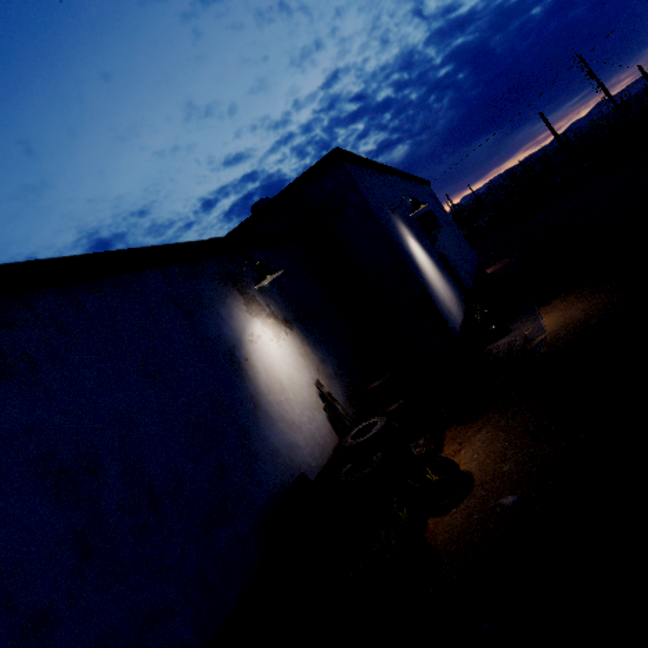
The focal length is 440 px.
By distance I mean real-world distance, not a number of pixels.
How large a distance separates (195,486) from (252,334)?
2329 mm

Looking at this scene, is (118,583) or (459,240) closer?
(118,583)

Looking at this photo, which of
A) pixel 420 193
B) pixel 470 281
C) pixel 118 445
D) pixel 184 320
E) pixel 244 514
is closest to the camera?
pixel 118 445

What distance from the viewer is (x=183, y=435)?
14.2 ft

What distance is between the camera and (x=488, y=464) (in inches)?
216

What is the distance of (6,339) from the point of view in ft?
10.9

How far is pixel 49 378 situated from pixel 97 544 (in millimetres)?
1295

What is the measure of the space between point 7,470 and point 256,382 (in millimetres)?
2977

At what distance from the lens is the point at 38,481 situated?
10.2ft

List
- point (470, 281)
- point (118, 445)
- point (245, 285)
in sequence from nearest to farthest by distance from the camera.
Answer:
point (118, 445)
point (245, 285)
point (470, 281)

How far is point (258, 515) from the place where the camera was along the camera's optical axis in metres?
4.65

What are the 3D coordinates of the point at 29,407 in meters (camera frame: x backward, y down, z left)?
(-3.25, 0.62, 2.21)

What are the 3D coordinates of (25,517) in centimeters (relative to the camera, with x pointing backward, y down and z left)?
(-295, 127, 198)

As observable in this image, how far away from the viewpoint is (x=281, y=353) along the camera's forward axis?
6428 mm

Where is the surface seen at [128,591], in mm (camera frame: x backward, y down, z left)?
(-3295, 1902, 1414)

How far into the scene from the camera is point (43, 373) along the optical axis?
345 cm

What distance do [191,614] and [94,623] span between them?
806mm

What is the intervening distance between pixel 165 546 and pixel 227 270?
3664mm

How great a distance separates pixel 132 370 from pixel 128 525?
133 cm

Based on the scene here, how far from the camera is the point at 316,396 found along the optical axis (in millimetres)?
6641

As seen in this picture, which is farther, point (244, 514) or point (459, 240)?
point (459, 240)

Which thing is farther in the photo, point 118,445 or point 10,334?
point 118,445

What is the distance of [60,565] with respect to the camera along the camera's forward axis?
9.85ft
